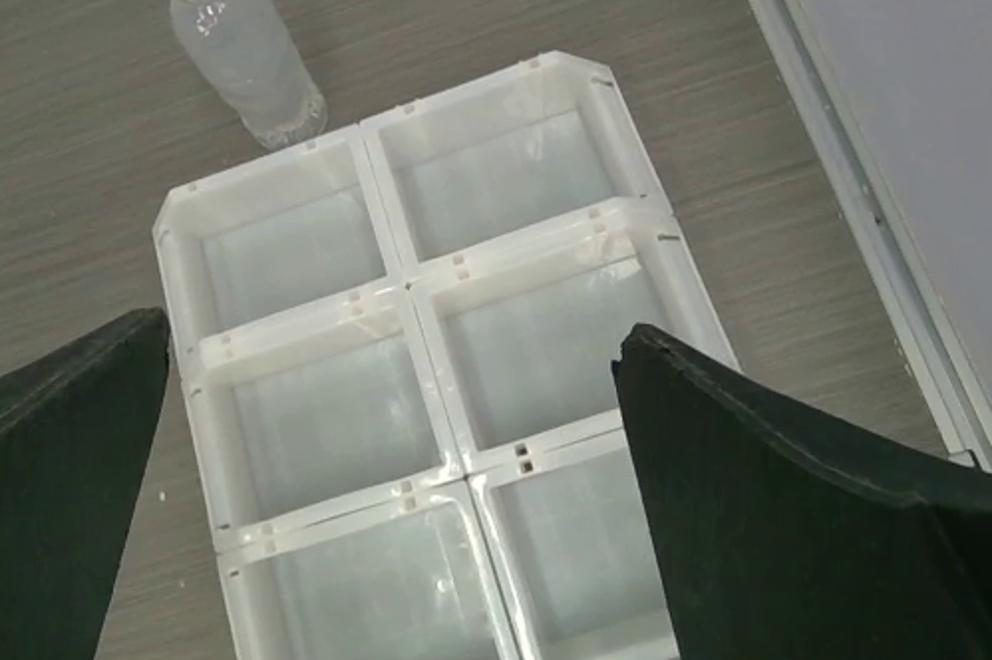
How much left-right adjustment before the fingers are lined up with the white tray @ (366, 611)?
left: 2.1 cm
Report the distance the white tray @ (366, 611) lies ahead of the fingertips along the gripper's heading.
6.0 cm
